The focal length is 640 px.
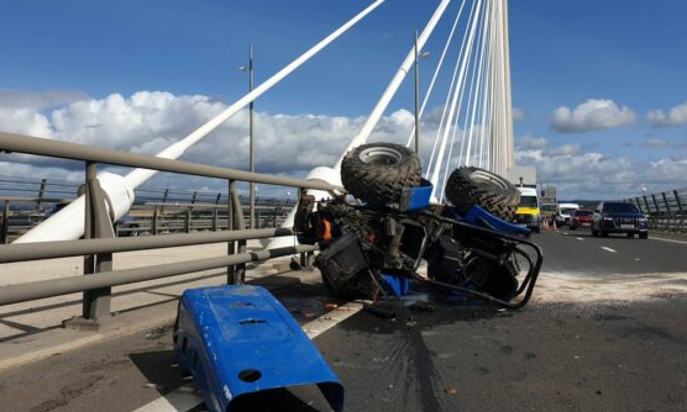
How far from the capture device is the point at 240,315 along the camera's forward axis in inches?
145

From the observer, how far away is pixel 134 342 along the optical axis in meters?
4.76

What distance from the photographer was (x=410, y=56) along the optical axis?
81.5 feet

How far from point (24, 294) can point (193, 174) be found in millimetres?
2261

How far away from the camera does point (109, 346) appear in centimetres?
462

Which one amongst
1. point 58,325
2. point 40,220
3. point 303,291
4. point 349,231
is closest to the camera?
point 58,325

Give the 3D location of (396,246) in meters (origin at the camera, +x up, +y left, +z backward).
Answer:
(-0.41, -0.54, -6.51)

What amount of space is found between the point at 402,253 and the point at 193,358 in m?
3.52

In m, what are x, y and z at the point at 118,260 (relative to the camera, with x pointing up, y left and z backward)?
(-0.98, 4.01, -11.25)

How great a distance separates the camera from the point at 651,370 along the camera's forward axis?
424cm

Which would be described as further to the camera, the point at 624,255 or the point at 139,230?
the point at 139,230

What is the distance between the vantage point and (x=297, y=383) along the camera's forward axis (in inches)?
123

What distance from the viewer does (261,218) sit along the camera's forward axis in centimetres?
2463

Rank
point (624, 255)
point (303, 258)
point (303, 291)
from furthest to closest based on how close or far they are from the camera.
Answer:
1. point (624, 255)
2. point (303, 258)
3. point (303, 291)

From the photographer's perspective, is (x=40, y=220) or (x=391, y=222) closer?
(x=391, y=222)

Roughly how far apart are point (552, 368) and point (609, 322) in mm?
1979

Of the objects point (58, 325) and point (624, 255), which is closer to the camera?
point (58, 325)

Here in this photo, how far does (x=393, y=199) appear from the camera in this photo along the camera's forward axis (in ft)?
22.2

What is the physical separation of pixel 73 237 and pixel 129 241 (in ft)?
26.7

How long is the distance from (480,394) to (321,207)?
3.38 metres

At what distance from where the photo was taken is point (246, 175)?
668 cm

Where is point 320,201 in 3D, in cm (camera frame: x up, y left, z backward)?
(5, 24, -675)

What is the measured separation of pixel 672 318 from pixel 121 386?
5071 millimetres
